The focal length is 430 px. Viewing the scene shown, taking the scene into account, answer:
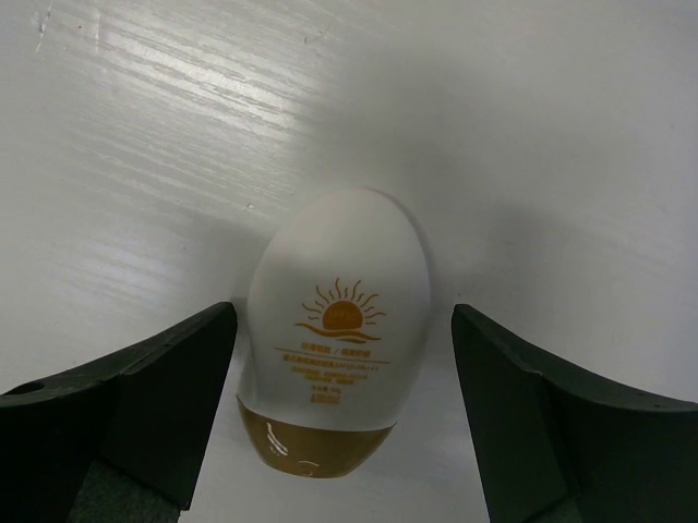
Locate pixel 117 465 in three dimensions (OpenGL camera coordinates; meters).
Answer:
(-0.046, -0.039, -0.080)

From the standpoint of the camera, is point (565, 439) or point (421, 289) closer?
point (565, 439)

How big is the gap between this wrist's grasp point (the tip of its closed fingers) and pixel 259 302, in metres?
0.030

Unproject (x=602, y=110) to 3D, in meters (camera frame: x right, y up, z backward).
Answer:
(0.078, 0.047, -0.136)

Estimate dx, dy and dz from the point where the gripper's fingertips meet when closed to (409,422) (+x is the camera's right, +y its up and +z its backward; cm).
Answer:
(2.6, -4.4, -1.6)

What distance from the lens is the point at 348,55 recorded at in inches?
5.02

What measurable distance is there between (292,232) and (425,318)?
0.052 m

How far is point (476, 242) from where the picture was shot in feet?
0.479

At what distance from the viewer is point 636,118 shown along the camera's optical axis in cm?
13.7

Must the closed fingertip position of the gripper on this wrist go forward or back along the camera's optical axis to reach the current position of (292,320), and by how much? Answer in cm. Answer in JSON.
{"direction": "back", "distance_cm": 2.1}

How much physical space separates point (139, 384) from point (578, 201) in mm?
140

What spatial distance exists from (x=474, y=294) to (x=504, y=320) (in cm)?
1.6

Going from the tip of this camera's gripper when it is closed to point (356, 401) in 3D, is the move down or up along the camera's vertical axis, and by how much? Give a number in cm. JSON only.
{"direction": "down", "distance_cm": 2.6}

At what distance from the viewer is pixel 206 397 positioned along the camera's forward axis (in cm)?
12.5

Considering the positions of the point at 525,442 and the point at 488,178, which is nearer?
the point at 525,442

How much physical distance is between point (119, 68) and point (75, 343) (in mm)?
94

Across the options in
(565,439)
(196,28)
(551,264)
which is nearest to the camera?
(565,439)

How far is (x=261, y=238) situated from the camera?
0.142 metres

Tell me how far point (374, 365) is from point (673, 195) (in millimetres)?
117

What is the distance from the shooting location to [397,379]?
13.8cm

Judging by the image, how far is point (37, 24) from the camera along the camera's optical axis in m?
0.121

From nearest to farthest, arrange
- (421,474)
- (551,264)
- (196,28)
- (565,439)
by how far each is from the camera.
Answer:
(565,439), (196,28), (551,264), (421,474)

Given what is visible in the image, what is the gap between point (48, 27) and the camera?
4.78 inches

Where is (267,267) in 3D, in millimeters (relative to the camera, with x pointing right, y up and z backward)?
(-28, -3, -133)

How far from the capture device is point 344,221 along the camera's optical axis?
0.133 metres

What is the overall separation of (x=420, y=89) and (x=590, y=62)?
0.176 ft
